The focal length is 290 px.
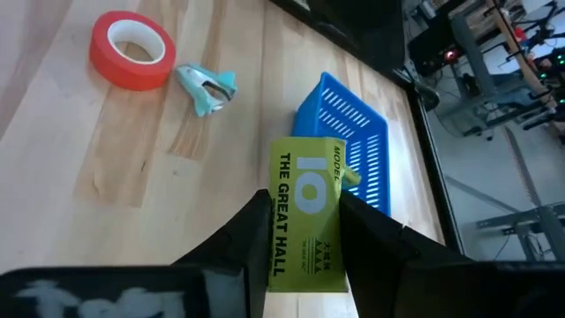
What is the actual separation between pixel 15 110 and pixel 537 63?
3.957 m

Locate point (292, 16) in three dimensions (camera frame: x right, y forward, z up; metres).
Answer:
(0.016, 0.432, 0.215)

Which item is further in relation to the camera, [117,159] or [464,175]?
[464,175]

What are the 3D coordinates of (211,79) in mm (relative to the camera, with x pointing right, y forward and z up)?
(-65, 268, 73)

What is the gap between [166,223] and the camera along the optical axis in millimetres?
215

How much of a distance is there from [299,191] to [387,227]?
3.2 centimetres

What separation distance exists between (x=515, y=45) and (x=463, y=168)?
126.9cm

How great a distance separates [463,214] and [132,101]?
9.814ft

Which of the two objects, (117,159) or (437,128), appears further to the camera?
(437,128)

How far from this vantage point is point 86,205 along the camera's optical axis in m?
0.189

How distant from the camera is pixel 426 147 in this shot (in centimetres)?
52.4

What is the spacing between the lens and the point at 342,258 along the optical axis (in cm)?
9.4

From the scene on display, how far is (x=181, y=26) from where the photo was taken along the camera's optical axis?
0.295 meters

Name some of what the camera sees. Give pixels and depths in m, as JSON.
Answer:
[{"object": "red tape roll", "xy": [132, 50], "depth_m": 0.251}, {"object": "small yellow-green stapler box", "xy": [304, 212], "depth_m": 0.096}, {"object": "pale blue stapler remover", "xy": [207, 87], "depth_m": 0.268}]

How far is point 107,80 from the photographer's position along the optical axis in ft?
0.746

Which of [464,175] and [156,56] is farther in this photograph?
[464,175]

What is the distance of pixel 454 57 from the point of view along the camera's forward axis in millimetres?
3121

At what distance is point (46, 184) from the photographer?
179 mm
